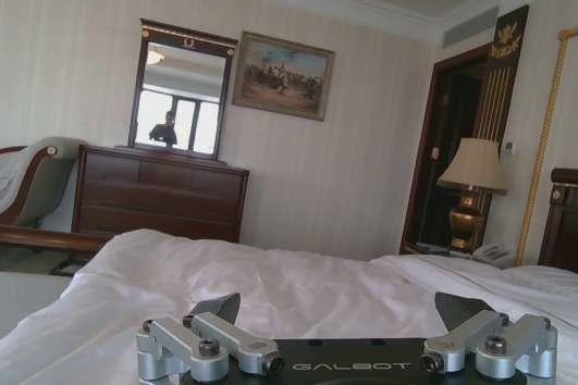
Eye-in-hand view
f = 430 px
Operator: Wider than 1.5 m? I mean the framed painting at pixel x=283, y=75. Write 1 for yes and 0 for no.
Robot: 0
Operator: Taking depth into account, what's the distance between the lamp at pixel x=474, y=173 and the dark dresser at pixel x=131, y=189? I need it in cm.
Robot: Roughly 227.3 cm in a straight line.
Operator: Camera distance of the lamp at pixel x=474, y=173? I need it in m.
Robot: That's 2.600 m.
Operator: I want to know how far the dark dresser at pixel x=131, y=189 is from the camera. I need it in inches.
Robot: It's roughly 117.2 in from the lens.
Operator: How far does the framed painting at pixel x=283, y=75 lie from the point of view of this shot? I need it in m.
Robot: Its depth is about 3.595 m.
